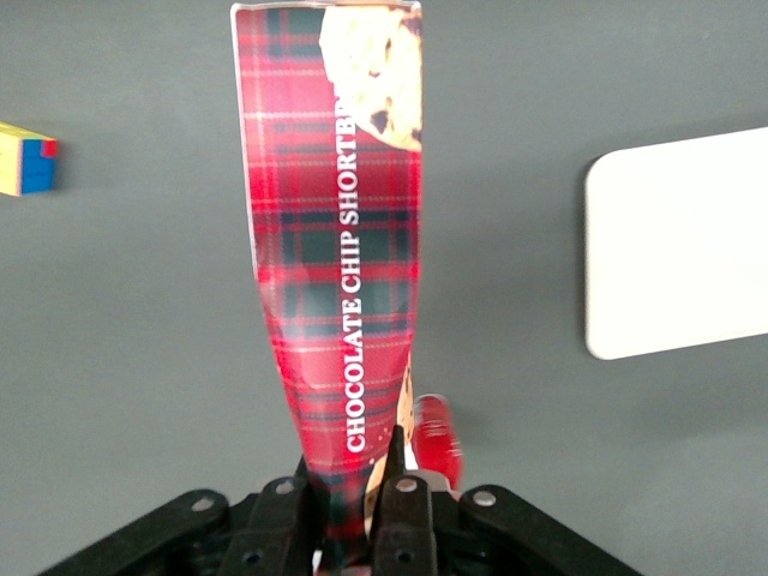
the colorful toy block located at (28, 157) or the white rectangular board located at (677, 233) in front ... the colorful toy block
